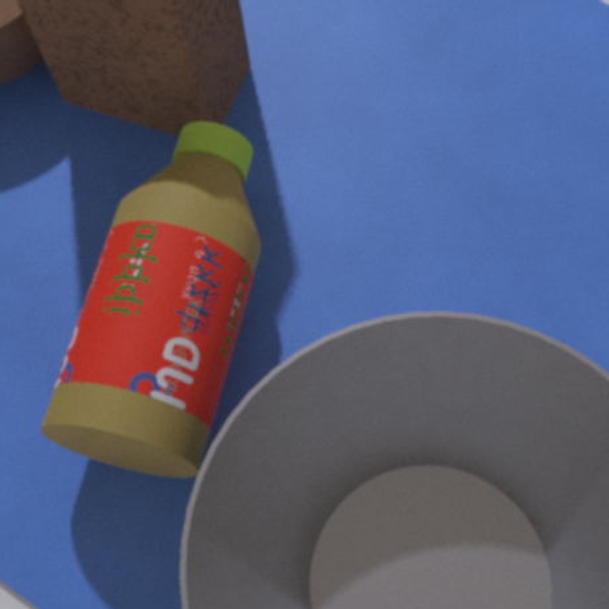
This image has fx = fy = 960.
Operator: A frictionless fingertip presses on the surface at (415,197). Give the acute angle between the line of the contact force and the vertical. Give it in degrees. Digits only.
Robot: 0
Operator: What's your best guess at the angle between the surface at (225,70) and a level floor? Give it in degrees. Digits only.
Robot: 90
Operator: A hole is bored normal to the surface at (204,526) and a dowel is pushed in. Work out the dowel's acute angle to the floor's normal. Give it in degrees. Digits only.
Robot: 68
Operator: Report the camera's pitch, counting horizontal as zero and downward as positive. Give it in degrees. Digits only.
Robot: 66
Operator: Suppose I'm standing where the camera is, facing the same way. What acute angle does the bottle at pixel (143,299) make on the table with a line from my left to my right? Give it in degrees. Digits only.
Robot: 77
